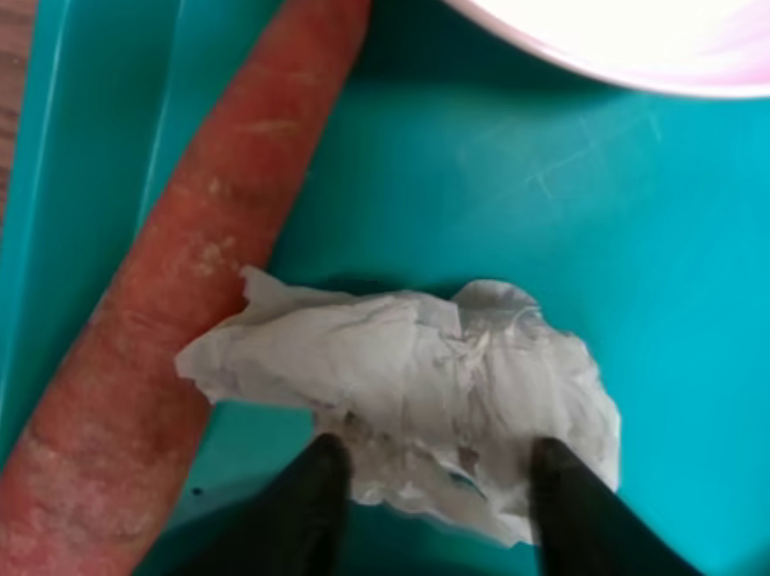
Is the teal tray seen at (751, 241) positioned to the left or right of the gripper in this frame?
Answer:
right
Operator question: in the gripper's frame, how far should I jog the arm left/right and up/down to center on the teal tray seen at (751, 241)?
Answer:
Right by 0.069 m, then up by 0.022 m.
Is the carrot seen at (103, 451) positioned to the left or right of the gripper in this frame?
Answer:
left
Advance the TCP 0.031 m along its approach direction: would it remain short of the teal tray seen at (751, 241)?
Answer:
Yep.
